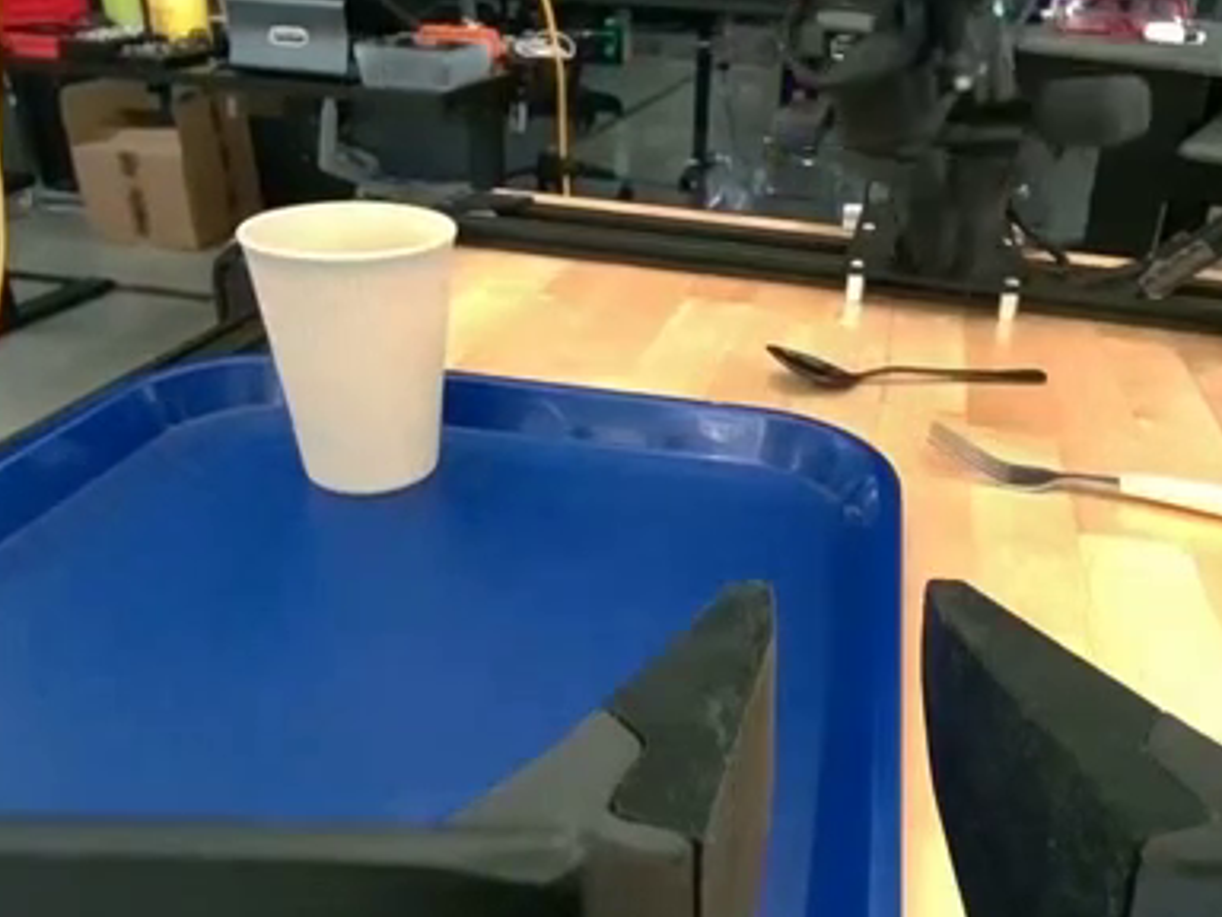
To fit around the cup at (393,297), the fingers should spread 0.067 metres.
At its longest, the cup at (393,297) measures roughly 0.128 metres.
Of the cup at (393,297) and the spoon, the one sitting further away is the spoon.
